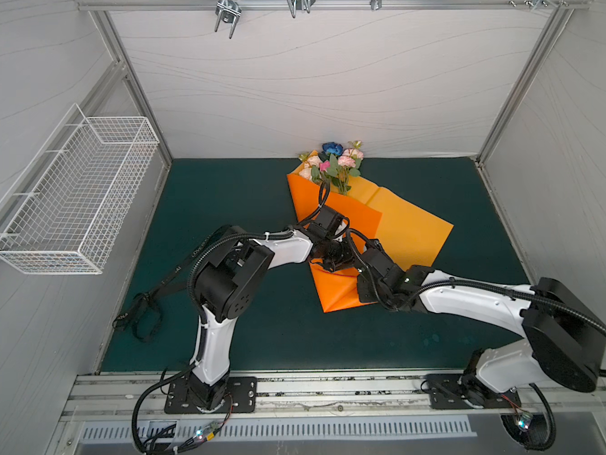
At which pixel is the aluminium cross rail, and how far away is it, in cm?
(94, 0), 80.2 cm
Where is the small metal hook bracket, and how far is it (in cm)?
(375, 1), 79.8 cm
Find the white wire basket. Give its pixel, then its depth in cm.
(66, 212), 69.6 cm
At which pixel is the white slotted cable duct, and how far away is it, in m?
(253, 428), 0.713 m
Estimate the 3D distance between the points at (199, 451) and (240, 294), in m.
0.431
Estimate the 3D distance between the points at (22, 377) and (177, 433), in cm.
32.2
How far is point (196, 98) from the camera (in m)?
1.058
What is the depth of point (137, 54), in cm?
95.1
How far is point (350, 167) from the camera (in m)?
1.164
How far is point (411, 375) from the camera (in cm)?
79.0
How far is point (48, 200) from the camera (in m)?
0.663
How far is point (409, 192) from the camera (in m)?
1.153
